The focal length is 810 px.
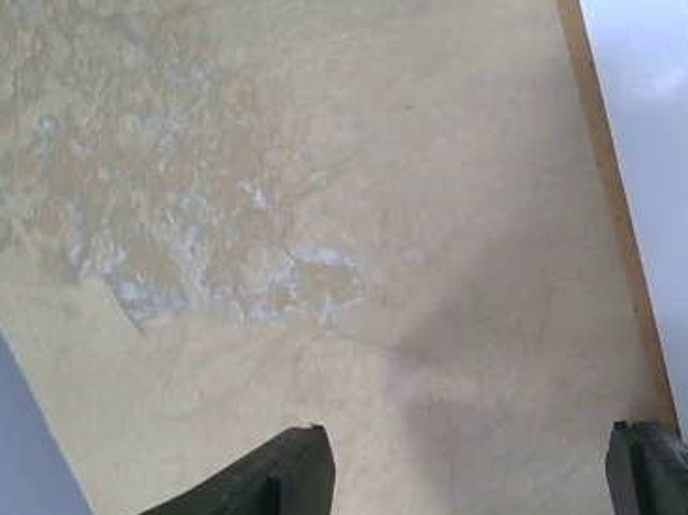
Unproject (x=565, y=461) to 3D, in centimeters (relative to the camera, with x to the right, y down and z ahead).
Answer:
(4.3, 4.0, 15.2)

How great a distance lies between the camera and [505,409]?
15.7 centimetres

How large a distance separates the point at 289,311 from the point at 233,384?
1.13 inches

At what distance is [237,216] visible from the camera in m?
0.182

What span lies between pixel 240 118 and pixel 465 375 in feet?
0.228

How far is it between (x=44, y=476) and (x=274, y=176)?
135 mm

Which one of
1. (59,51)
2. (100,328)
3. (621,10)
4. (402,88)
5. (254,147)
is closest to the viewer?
(621,10)

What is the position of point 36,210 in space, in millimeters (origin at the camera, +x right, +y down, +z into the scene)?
(-74, -11, 219)

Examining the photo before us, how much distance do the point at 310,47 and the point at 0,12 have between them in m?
0.084

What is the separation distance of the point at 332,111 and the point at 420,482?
0.081m

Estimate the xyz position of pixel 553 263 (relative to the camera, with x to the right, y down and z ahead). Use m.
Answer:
(0.038, 0.001, 0.142)

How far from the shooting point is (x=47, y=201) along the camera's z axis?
0.708 feet

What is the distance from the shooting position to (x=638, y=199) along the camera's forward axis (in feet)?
0.422

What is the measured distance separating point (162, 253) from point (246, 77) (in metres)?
0.050

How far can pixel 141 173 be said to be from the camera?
0.195 meters

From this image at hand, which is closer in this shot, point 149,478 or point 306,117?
point 306,117

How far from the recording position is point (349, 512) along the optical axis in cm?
19.0

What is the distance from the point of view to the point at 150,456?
8.80 inches

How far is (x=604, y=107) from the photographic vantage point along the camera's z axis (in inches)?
5.09

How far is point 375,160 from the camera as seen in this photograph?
158mm

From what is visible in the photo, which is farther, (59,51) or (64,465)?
(64,465)

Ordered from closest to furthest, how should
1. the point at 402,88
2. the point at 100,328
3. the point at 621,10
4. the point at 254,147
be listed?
the point at 621,10 < the point at 402,88 < the point at 254,147 < the point at 100,328

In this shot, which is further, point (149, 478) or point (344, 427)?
point (149, 478)
